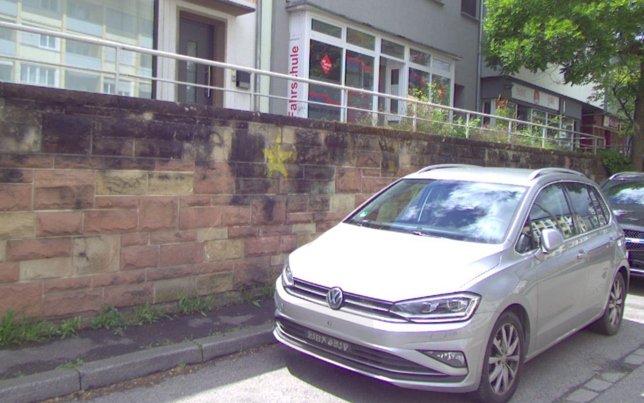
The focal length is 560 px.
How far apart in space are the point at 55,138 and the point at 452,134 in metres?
5.99

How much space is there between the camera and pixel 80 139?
4.16 meters

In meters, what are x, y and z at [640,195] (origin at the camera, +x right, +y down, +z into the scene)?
(5.38, -0.13, 10.60)

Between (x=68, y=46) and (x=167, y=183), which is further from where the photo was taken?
(x=68, y=46)

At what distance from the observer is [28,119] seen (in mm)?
3843

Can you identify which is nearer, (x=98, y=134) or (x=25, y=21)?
(x=25, y=21)

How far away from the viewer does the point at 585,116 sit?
27.9m

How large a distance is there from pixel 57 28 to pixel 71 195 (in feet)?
4.17

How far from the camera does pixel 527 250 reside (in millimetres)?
4367

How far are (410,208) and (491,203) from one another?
1.17m

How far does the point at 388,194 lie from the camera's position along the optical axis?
539 centimetres

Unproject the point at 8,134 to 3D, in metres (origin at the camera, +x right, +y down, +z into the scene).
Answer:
(-2.27, -0.47, 3.78)

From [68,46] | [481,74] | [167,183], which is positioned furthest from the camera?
[481,74]

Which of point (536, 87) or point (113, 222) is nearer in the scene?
point (113, 222)

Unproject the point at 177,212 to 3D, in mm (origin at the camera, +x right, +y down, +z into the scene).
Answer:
(-1311, 95, 4960)

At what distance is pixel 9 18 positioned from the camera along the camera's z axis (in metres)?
3.85

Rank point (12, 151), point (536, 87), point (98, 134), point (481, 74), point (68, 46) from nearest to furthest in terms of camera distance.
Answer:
point (12, 151) → point (98, 134) → point (68, 46) → point (481, 74) → point (536, 87)

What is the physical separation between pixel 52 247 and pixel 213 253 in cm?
161

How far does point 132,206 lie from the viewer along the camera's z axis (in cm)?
460

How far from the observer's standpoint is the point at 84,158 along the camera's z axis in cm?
426

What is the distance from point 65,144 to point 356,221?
8.14 feet

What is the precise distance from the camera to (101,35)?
436 centimetres

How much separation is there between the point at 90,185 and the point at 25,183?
1.73 ft
